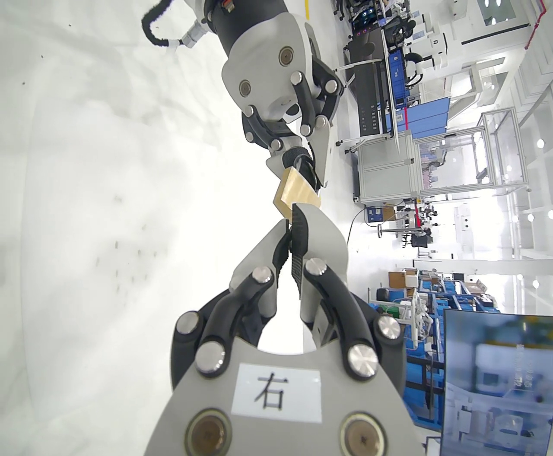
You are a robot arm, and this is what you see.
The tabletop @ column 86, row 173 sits 7.8 in from the camera.
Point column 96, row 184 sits 8.0 in from the camera.
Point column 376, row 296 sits 148.5 in from the camera.
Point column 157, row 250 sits 9.7 in from the camera.
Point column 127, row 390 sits 8.1 in from the camera.
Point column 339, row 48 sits 129.3 in from the camera.
